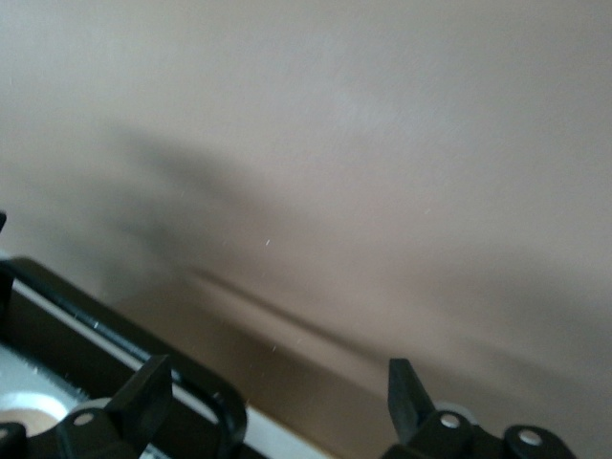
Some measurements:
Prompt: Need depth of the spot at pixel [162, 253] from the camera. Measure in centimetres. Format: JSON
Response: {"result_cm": 35}

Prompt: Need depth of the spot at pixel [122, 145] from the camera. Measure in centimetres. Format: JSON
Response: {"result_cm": 35}

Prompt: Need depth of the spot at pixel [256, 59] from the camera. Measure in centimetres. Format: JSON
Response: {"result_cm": 29}

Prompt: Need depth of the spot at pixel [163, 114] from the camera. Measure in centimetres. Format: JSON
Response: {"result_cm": 33}

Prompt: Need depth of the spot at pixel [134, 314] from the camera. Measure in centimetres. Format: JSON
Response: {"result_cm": 37}

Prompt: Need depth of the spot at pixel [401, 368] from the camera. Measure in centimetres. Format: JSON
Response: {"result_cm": 14}

